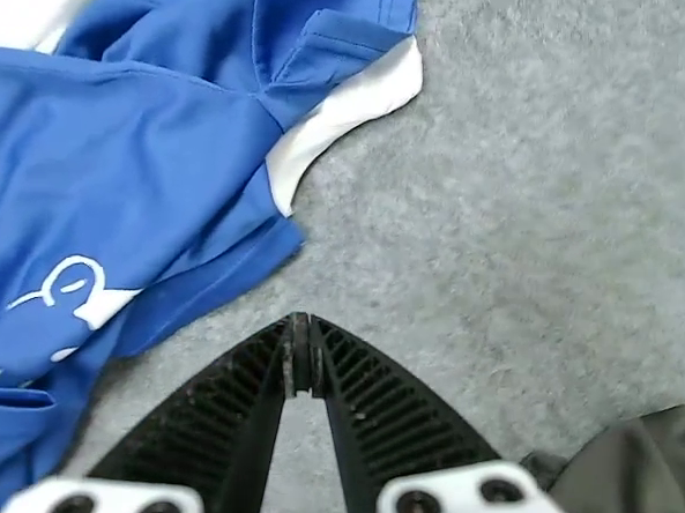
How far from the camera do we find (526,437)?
303 millimetres

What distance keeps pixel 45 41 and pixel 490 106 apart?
240 mm

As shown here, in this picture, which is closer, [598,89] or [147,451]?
[147,451]

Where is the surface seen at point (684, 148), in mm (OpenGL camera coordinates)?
(205, 65, -320)

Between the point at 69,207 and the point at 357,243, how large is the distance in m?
0.146

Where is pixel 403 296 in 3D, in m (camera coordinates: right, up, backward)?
(0.034, -0.022, -0.296)

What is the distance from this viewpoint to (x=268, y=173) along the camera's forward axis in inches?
10.48

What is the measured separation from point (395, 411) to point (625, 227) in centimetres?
27.3

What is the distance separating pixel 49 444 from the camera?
23.6 centimetres

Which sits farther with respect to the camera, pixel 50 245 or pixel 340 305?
pixel 340 305

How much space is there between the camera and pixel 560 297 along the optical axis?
308mm

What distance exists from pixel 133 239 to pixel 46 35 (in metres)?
0.117

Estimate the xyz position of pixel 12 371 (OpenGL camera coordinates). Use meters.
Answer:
(-0.143, -0.050, -0.225)

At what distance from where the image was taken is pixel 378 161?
0.296m

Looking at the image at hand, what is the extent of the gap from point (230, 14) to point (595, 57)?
215 millimetres

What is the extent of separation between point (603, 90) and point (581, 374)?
6.57 inches

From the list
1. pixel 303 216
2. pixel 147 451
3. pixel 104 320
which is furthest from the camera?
pixel 303 216

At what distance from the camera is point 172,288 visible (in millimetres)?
254

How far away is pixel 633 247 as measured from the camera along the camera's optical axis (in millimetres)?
314

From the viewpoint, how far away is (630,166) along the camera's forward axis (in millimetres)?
315

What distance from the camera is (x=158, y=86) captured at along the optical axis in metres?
0.239

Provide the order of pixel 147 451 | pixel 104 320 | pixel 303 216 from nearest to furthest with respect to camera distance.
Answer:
pixel 147 451, pixel 104 320, pixel 303 216

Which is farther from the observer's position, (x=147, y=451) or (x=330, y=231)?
(x=330, y=231)
